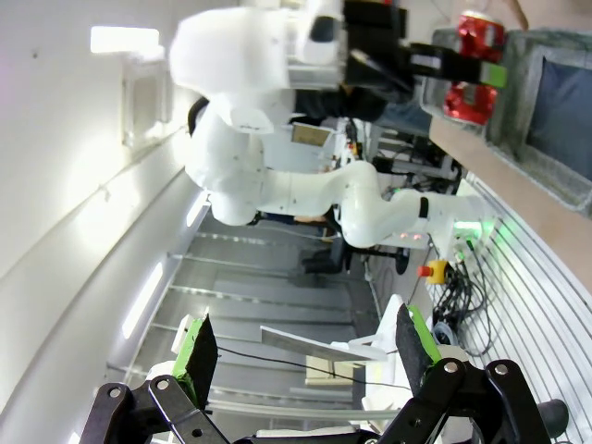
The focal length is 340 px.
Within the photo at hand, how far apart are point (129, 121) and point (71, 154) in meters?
0.769

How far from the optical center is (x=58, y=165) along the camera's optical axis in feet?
6.136

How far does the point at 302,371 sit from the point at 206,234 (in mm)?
2393

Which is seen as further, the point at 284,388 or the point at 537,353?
the point at 284,388

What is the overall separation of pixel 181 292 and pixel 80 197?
2.027 m

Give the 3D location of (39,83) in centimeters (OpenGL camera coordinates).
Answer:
(-156.8, 89.7, -151.0)

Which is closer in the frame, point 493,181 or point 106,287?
point 493,181

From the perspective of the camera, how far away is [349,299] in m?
4.331

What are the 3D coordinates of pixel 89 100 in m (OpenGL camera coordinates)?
(-1.498, 0.944, -2.033)

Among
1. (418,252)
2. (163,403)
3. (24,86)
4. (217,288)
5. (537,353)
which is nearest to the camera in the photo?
(163,403)

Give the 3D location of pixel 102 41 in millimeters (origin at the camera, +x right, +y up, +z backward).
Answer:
(-1436, 1408, -1961)

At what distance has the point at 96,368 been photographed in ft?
7.967

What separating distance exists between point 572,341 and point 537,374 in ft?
0.391

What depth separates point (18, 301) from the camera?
158.3 cm

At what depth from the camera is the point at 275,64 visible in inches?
11.42

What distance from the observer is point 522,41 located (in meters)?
0.408

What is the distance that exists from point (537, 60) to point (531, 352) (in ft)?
1.894

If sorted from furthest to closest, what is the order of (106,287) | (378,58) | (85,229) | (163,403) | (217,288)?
(217,288) > (106,287) > (85,229) > (378,58) > (163,403)

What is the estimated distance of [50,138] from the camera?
5.689ft

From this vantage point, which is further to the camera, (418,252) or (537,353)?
(418,252)

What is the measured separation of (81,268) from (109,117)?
121.4cm

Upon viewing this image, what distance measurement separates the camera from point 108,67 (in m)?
2.152

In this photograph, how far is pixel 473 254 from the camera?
2.734 feet
